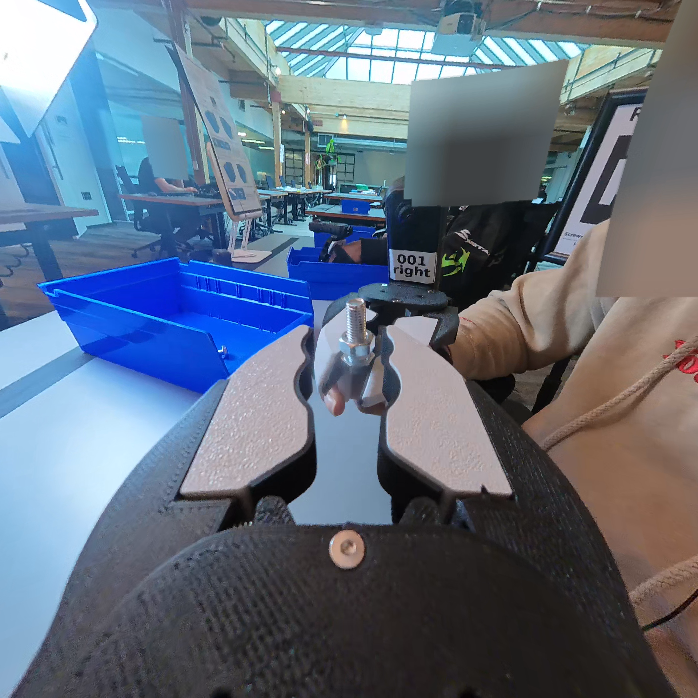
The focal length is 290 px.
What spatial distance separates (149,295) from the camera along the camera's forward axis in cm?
51.6

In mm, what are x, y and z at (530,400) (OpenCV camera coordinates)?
(960, 273, 1546)

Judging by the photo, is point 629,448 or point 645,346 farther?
point 645,346

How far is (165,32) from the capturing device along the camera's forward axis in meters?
4.586

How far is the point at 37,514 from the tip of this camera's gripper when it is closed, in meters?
0.294

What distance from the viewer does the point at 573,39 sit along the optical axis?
3726 millimetres

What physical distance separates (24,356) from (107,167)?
6.360 m

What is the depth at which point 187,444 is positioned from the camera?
7.2 centimetres

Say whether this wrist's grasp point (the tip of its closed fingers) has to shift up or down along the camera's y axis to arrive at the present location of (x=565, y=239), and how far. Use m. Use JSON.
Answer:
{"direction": "up", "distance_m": 0.231}

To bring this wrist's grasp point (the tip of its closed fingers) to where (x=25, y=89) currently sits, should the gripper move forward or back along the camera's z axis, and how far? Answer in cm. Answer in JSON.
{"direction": "forward", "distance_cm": 27.3}

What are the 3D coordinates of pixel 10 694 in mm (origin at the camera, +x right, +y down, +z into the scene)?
(-176, 179, 152)

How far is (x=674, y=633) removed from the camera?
0.543 ft

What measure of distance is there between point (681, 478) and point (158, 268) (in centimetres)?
68.2

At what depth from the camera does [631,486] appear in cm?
20.0

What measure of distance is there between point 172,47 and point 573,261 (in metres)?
1.143

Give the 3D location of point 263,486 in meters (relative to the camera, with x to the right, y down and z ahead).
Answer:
(-0.019, 0.030, 0.064)

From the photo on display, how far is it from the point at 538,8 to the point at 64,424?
19.493 ft

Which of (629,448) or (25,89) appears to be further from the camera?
(25,89)

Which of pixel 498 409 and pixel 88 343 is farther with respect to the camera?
pixel 88 343

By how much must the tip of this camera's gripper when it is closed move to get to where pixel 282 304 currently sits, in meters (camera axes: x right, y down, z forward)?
(-0.114, -0.067, 0.357)

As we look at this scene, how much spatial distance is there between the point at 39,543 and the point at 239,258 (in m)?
1.041

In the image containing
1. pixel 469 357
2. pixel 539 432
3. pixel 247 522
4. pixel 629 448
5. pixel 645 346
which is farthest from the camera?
pixel 469 357

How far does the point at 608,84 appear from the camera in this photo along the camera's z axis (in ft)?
15.147

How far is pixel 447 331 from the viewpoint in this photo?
0.189 m

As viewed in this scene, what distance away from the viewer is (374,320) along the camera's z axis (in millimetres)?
203

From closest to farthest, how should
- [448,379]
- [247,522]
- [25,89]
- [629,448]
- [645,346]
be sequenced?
[247,522] → [448,379] → [629,448] → [645,346] → [25,89]

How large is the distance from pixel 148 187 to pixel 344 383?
4190 millimetres
